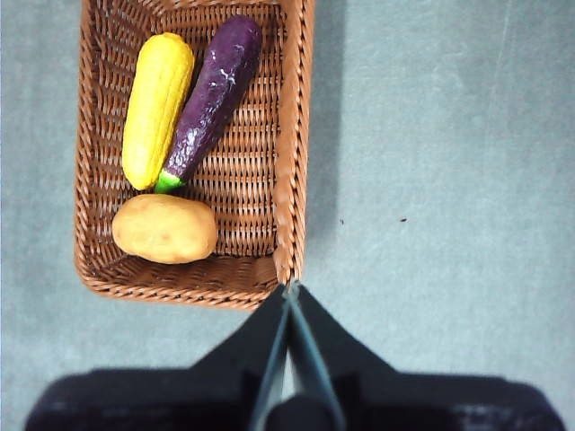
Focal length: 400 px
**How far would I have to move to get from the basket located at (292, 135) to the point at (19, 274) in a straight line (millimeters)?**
They're about 332 mm apart.

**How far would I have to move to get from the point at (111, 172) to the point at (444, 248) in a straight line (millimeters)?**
They're about 295 mm apart.

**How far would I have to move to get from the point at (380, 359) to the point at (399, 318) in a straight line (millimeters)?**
They're about 288 mm apart.

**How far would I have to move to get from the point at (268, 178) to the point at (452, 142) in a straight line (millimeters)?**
They're about 163 mm apart.

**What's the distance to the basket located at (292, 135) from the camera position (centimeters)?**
The basket located at (292, 135) sits about 29.3 cm away.

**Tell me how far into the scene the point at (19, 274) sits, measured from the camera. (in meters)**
Roughly 0.419 m from the viewpoint.

